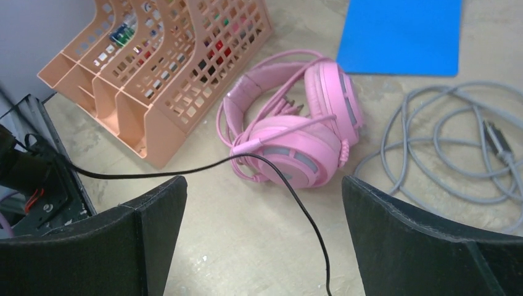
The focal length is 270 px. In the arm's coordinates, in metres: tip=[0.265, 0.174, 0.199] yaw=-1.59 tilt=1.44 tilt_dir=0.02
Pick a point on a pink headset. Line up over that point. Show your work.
Pink headset: pixel (304, 143)
Where the gripper would land: (315, 246)
Offset right in the picture ~ 0.012 m, after correcting for the viewing angle (in raw pixels, the point is left of the landing spot)
Offset up in the picture ~ 0.075 m
Picture right, in the arm's axes = (cos(yaw), sin(yaw)) = (cos(-1.59), sin(-1.59)) = (-0.019, -1.000)
Picture up, in the arm's axes = (-sin(yaw), cos(yaw)) = (1.000, -0.019)
Move = offset right * picture right + offset up * picture up = 0.012 * (-0.019, -1.000) + 0.075 * (1.000, -0.019) = (0.075, -0.013) m
New position = tip + move = (0.265, 0.174) + (0.075, -0.013) = (0.340, 0.161) m
Length of the move = sqrt(0.075**2 + (-0.013)**2) = 0.076 m
Lined up already (within 0.02 m)? 0.076 >= 0.02, so no
